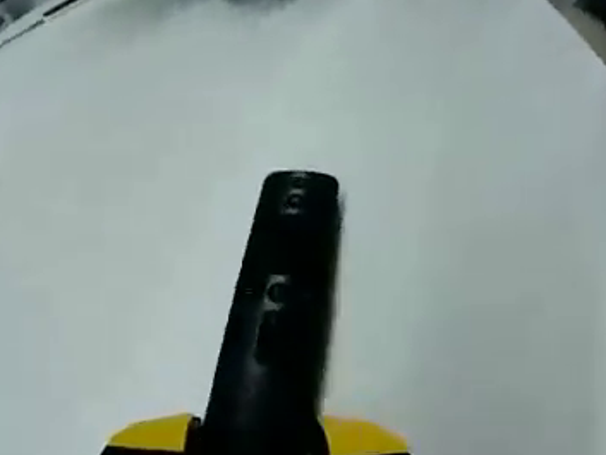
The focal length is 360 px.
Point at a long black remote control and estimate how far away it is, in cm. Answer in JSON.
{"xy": [260, 424], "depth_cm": 10.7}
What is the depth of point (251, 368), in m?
0.120
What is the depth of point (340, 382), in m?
0.134
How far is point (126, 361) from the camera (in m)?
0.147
